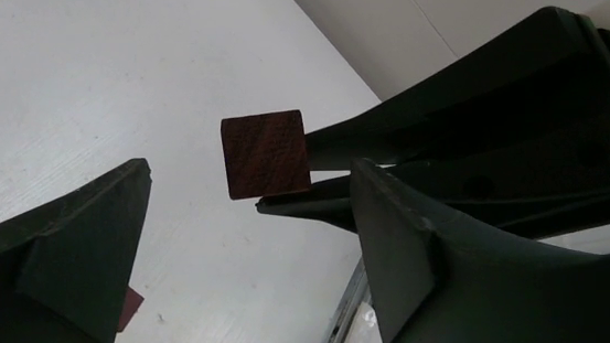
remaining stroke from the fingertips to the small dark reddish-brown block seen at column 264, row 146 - 10 mm
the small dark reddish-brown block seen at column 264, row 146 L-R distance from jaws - right by 6 mm
